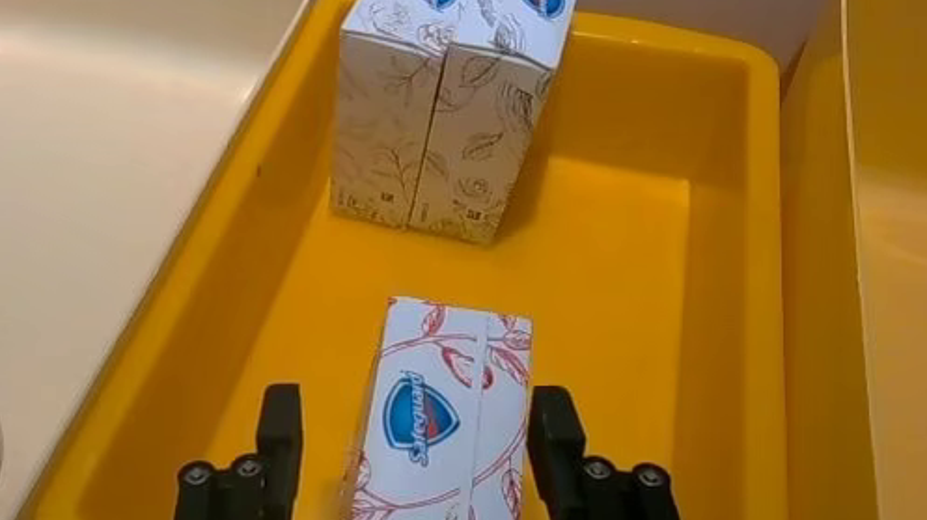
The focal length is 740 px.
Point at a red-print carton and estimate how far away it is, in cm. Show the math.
Pixel: (435, 455)
Opposite edges: (367, 426), (525, 437)
Size in pixels = √((525 − 367)² + (437 − 426)²) = 158 px
Real size ≈ 3.4 cm
Distance = focal length × real size / size in pixels = 740 × 3.4 / 158 = 15.9 cm
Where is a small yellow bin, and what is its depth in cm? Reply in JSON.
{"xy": [650, 28], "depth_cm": 28.4}
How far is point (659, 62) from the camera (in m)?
0.28
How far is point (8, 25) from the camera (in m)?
0.40
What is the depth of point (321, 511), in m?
0.25
